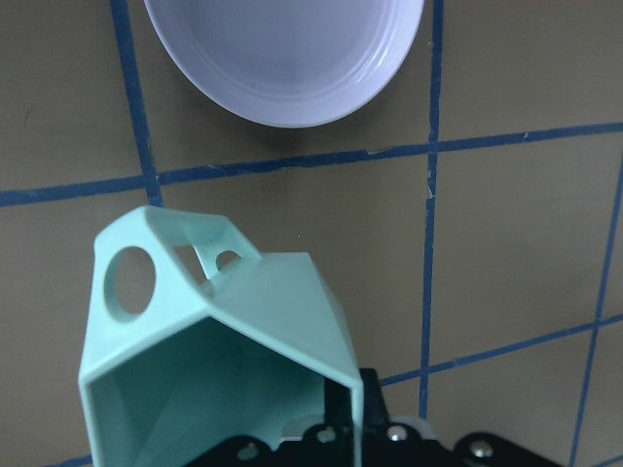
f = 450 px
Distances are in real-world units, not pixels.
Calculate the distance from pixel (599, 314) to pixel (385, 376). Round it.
11 inches
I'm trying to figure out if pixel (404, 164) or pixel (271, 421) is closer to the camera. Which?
pixel (271, 421)
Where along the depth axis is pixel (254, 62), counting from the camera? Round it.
13 inches
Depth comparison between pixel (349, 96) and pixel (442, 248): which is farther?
pixel (442, 248)
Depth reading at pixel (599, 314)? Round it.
22 inches
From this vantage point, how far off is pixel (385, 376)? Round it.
19 inches
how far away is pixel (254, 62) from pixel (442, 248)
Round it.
10 inches
